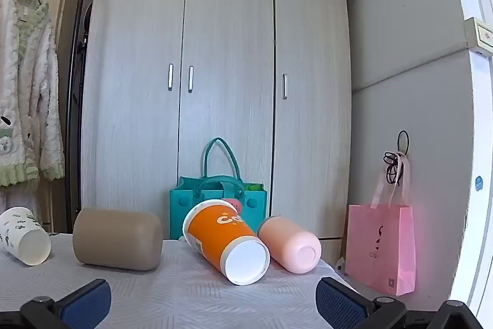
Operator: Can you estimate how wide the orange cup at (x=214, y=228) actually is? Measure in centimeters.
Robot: Around 6.7cm
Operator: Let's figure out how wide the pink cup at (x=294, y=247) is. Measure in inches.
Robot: Around 2.2in
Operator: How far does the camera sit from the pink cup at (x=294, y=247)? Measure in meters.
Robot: Around 0.398m
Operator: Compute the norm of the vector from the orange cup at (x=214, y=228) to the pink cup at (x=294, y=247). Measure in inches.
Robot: Around 4.2in
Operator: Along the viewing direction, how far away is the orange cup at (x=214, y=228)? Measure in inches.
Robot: Around 16.1in
